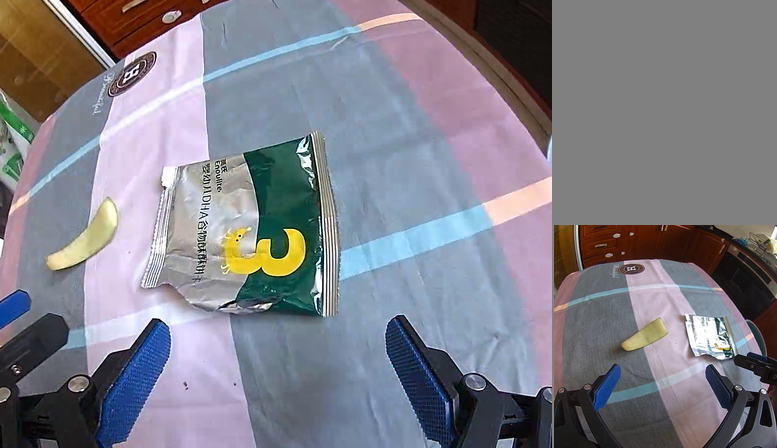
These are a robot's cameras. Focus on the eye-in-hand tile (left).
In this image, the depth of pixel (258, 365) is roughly 14.2 cm.
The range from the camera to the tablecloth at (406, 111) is 18.1 cm.
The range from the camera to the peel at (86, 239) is 21.3 cm.
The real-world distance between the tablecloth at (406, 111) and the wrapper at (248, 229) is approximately 13.0 cm.
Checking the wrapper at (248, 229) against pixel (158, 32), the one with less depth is the wrapper at (248, 229).
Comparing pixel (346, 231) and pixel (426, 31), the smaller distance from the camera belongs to pixel (346, 231).
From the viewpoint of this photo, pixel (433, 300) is 13.0 cm away.
